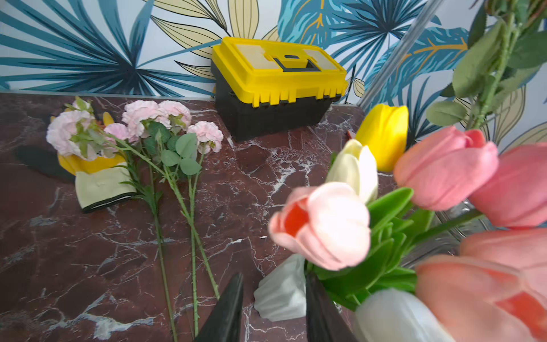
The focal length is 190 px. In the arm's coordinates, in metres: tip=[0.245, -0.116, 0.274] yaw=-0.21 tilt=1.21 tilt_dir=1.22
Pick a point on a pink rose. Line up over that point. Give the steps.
Pink rose: at (320, 226)
Where the gripper would land: (273, 278)
Error right in the picture ≈ 0.001 m
Error up in the picture ≈ 0.005 m
Picture right, in the arm's axes = (cos(yaw), sin(yaw)) = (cos(-0.21), sin(-0.21)) = (0.978, -0.208)
Picture up, in the arm's axes = (-sin(yaw), cos(yaw)) = (0.208, 0.978)
Move = error right * picture right + error up * picture up = 0.001 * (0.978, -0.208) + 0.005 * (0.208, 0.978) = (0.002, 0.005) m
New position = tip + move = (0.245, -0.116) + (0.002, 0.005) = (0.247, -0.111) m
Distance to move = sqrt(0.002^2 + 0.005^2) = 0.005 m
Already lined up (within 0.02 m)? 0.005 < 0.02, so yes
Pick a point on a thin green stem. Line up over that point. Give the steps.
Thin green stem: at (473, 214)
Where the gripper would land: (273, 278)
Error right in the picture ≈ 0.112 m
Error up in the picture ≈ 0.031 m
Picture right, in the arm's axes = (cos(yaw), sin(yaw)) = (cos(-0.21), sin(-0.21)) = (0.978, -0.208)
Picture up, in the arm's axes = (-sin(yaw), cos(yaw)) = (0.208, 0.978)
Move = error right * picture right + error up * picture up = 0.112 * (0.978, -0.208) + 0.031 * (0.208, 0.978) = (0.116, 0.007) m
New position = tip + move = (0.245, -0.116) + (0.116, 0.007) = (0.361, -0.109) m
Distance to move = sqrt(0.116^2 + 0.007^2) = 0.116 m
Already lined up (within 0.02 m)? 0.116 >= 0.02, so no
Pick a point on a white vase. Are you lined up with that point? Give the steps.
White vase: at (280, 293)
Where the gripper would land: (273, 278)
Error right in the picture ≈ 0.058 m
Error up in the picture ≈ 0.020 m, after correcting for the viewing angle (in raw pixels, the point is below the landing spot)
Picture right, in the arm's axes = (cos(yaw), sin(yaw)) = (cos(-0.21), sin(-0.21)) = (0.978, -0.208)
Picture up, in the arm's axes = (-sin(yaw), cos(yaw)) = (0.208, 0.978)
Move = error right * picture right + error up * picture up = 0.058 * (0.978, -0.208) + 0.020 * (0.208, 0.978) = (0.061, 0.007) m
New position = tip + move = (0.245, -0.116) + (0.061, 0.007) = (0.306, -0.109) m
Distance to move = sqrt(0.061^2 + 0.007^2) = 0.061 m
Lined up (within 0.02 m)? 0.061 >= 0.02, so no
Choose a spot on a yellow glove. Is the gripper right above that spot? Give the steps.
Yellow glove: at (101, 191)
Where the gripper would land: (273, 278)
Error right in the picture ≈ -0.217 m
Error up in the picture ≈ 0.162 m
Picture right, in the arm's axes = (cos(yaw), sin(yaw)) = (cos(-0.21), sin(-0.21)) = (0.978, -0.208)
Picture up, in the arm's axes = (-sin(yaw), cos(yaw)) = (0.208, 0.978)
Move = error right * picture right + error up * picture up = -0.217 * (0.978, -0.208) + 0.162 * (0.208, 0.978) = (-0.179, 0.204) m
New position = tip + move = (0.245, -0.116) + (-0.179, 0.204) = (0.066, 0.088) m
Distance to move = sqrt((-0.179)^2 + 0.204^2) = 0.271 m
Lined up (within 0.02 m)? 0.271 >= 0.02, so no
